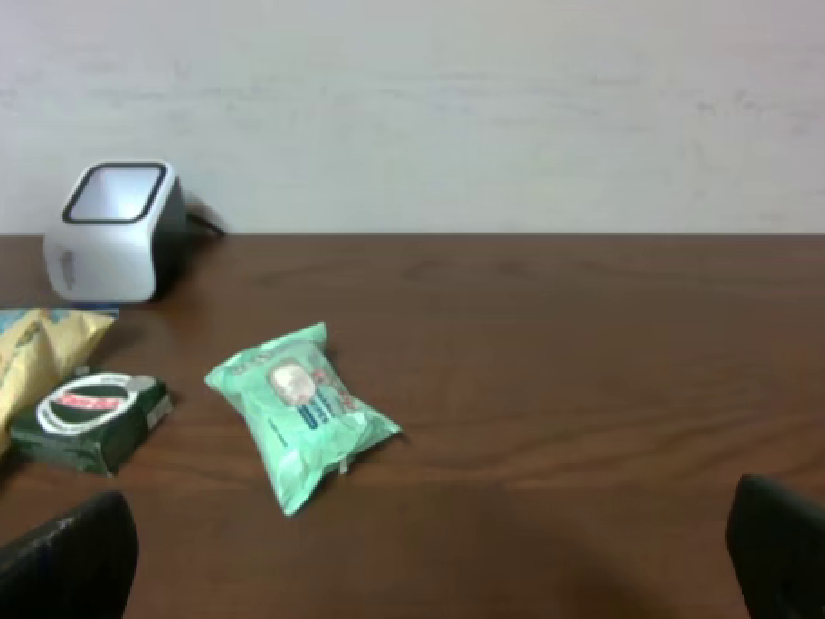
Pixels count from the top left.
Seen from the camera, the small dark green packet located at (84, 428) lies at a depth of 0.318 meters.
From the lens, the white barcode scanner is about 0.459 meters away.
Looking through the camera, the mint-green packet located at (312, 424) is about 0.314 meters away.
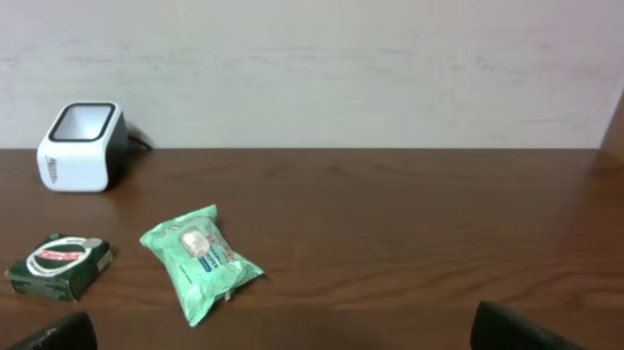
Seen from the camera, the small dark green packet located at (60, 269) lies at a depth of 0.321 meters.
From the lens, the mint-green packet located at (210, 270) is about 0.314 meters away.
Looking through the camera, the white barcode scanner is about 0.460 meters away.
